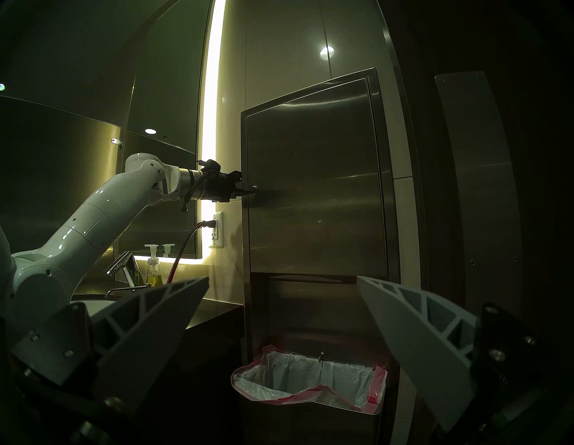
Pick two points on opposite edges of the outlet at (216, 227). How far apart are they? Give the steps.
True span ≈ 11.9 cm
Endpoints: (216, 248), (217, 212)
Span in pixels = sqrt((217 - 216)^2 + (248 - 212)^2) = 36 px
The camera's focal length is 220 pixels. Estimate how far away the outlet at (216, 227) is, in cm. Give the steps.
Distance = focal length * true span / span in pixels = 220 * 11.9 / 36 = 72.7 cm
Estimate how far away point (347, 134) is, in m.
0.537
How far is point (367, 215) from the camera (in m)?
0.506
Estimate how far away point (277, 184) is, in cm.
62.7
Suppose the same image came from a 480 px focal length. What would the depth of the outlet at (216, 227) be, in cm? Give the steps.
Distance = focal length * true span / span in pixels = 480 * 11.9 / 36 = 158.7 cm
